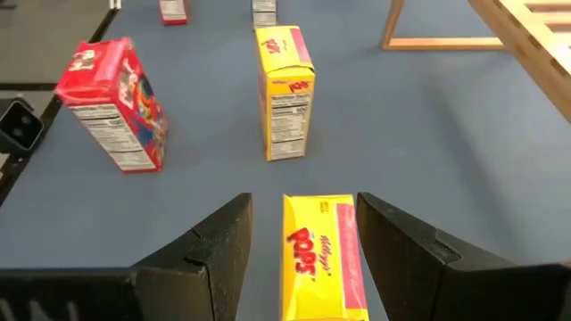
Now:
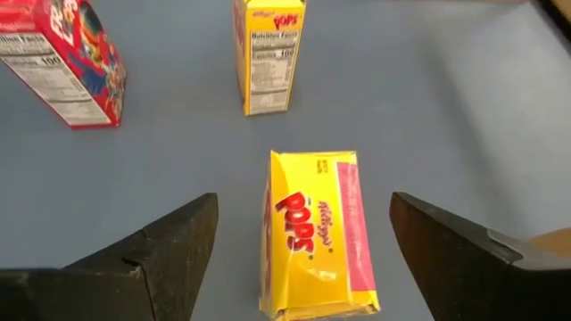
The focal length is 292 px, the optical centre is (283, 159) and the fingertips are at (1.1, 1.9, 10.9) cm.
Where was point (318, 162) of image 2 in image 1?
[321, 204]
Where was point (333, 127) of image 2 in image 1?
[344, 170]
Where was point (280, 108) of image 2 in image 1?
[298, 154]
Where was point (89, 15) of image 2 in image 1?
[145, 84]
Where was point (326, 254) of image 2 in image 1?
[326, 277]
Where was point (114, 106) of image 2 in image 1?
[158, 154]
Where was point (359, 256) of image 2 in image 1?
[353, 280]
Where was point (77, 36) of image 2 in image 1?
[135, 101]
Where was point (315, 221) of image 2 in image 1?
[317, 251]
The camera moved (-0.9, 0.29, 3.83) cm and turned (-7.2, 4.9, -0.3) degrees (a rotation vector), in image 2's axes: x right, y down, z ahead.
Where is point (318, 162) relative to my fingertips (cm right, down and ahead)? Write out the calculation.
In image 1: (321, 204)
Lens distortion: small
Corrected for the turn = (321, 204) rotated by (7.2, -4.9, 0.3) degrees = (295, 167)
Shift in x = 295 - 318 = -23 px
Pixels from centre = 295 - 283 = 12 px
Depth = (focal length · move right - pixels from centre · move ahead) / shift = (292 · (-0.9) - 12 · 3.83) / (-23) = (-262.8 - 45.96) / (-23) = -308.76 / (-23) = 13.4 cm
Right of the camera = (x - centre x) · depth / focal length = (318 - 283) · 13.4 / 292 = 1.6 cm
Down from the camera = (y - centre y) · depth / focal length = (162 - 159) · 13.4 / 292 = 0.1 cm
Offset = (right, down, depth) - fingertips = (1.6, 0.1, 13.4) - (1.1, 1.9, 10.9) = (0.5, -1.8, 2.5) cm
Would the fingertips close on that exact spot? no
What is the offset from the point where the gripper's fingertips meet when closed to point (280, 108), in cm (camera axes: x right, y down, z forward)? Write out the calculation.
In image 1: (298, 154)
Lens distortion: small
Corrected for the turn = (298, 154) rotated by (7.2, -4.9, 0.3) degrees = (273, 117)
Shift in y = 117 - 108 = 9 px, too small to triangulate
Depth by eye ≈ 29.4 cm
Right of the camera = (x - centre x) · depth / focal length = (280 - 283) · 29.4 / 292 = -0.3 cm
Down from the camera = (y - centre y) · depth / focal length = (108 - 159) · 29.4 / 292 = -5.1 cm
Offset = (right, down, depth) - fingertips = (-0.3, -5.1, 29.4) - (1.1, 1.9, 10.9) = (-1.4, -7.0, 18.5) cm
Would the fingertips close on that exact spot? no
